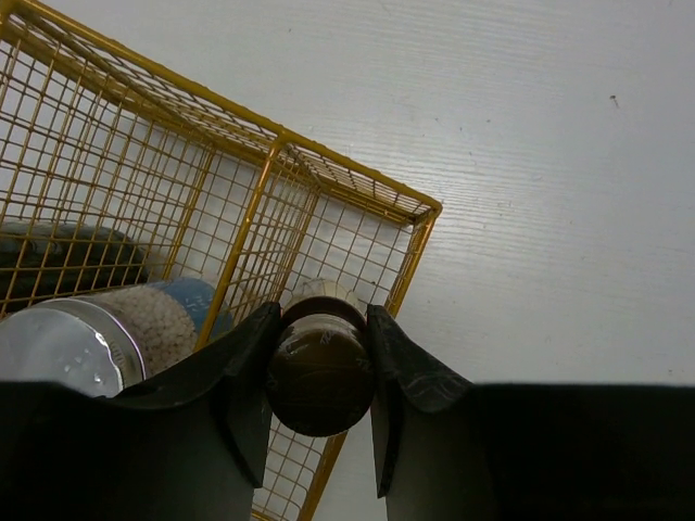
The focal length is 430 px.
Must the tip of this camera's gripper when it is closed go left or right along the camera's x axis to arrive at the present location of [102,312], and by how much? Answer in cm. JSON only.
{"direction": "left", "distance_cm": 7.8}

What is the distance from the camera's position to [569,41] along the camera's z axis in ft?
0.994

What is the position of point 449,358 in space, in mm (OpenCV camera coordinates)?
(82, 70, 317)

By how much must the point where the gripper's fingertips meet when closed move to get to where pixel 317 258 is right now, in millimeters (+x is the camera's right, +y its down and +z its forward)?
(-11, -21, 170)

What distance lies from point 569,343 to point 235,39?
337 mm

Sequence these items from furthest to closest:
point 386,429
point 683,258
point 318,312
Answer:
point 683,258
point 318,312
point 386,429

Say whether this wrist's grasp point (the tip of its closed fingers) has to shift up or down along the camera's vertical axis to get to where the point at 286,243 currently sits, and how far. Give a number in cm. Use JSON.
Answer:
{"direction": "up", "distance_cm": 3.2}

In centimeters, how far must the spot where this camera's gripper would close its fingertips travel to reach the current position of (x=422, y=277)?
18.0

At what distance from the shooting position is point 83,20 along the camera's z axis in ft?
1.073

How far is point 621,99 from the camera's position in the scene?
30.2 cm

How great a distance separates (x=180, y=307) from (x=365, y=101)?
8.12 inches

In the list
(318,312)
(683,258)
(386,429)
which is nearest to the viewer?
(386,429)

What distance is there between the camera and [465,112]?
0.310 m

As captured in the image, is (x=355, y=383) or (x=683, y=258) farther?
(x=683, y=258)

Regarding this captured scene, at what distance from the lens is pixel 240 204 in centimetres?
32.2

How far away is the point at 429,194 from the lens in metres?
0.313

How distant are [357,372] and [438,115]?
0.836 ft

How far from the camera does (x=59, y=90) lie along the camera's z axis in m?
0.331

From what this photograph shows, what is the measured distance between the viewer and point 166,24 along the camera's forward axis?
323mm

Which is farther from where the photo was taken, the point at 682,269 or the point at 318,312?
the point at 682,269

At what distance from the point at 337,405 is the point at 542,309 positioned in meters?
0.252

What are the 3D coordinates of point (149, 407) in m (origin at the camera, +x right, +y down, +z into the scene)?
(-0.025, 0.018, 0.055)

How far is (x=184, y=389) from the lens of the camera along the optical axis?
7.6 centimetres

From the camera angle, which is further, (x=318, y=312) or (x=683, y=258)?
(x=683, y=258)

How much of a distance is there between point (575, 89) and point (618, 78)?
0.101 feet

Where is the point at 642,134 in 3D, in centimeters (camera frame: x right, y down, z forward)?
(21.7, -9.4, 30.2)

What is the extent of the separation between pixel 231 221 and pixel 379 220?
0.111 metres
